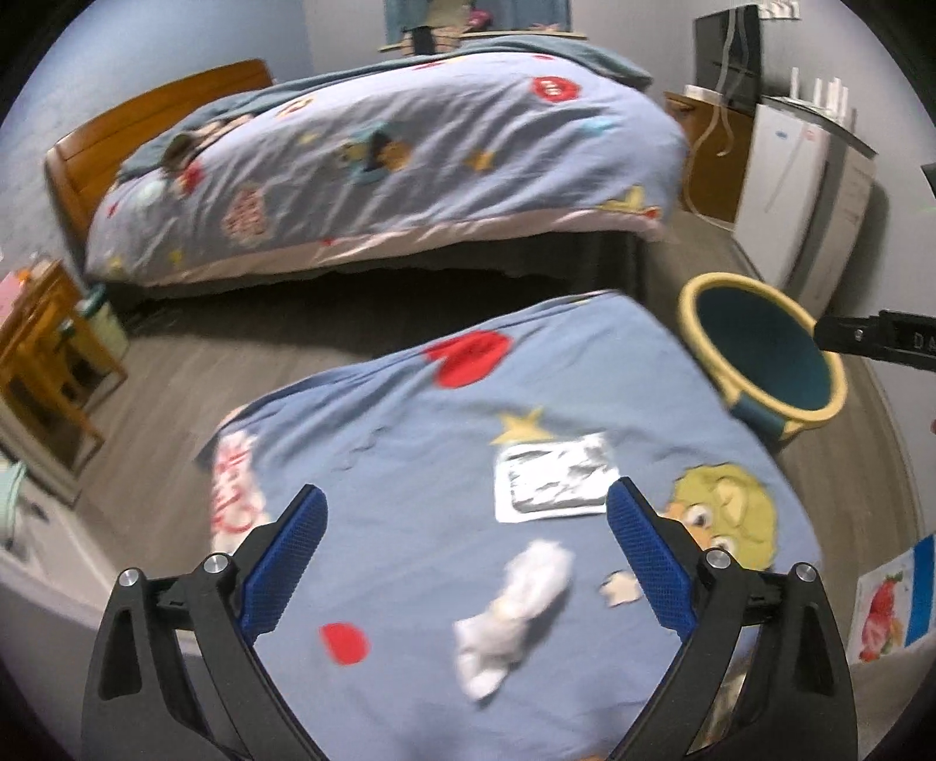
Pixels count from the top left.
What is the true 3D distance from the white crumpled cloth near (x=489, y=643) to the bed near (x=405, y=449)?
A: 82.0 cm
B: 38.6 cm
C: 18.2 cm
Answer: C
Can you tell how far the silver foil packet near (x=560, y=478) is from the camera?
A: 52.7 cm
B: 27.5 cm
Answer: B
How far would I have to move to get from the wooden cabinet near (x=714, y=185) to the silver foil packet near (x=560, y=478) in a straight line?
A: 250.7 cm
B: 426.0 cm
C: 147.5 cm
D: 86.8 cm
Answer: C
